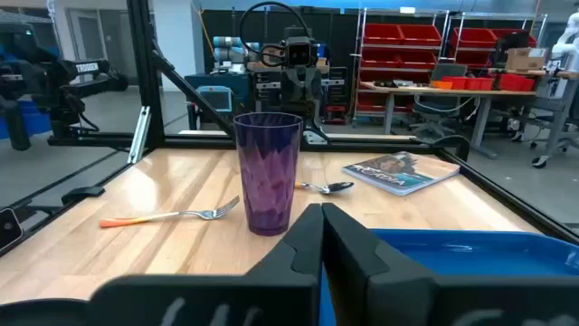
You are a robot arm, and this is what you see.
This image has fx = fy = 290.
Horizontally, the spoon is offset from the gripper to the right.
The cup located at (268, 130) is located twenty-four centimetres from the end effector's fingertips.
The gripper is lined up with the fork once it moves thirteen centimetres left and seventeen centimetres down.
